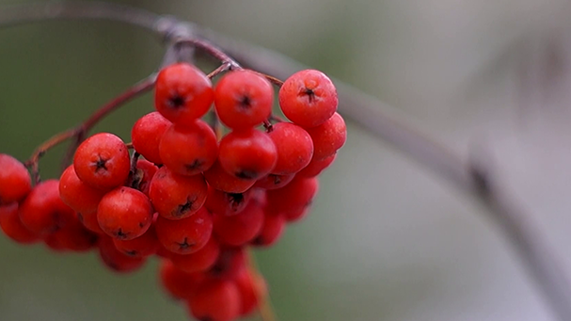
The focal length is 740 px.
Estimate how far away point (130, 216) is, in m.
0.116
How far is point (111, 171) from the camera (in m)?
0.117
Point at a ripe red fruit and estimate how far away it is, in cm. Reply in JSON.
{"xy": [182, 93], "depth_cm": 10.5}
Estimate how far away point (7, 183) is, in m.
0.131
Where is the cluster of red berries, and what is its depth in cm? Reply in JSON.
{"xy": [185, 184], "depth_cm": 11.3}
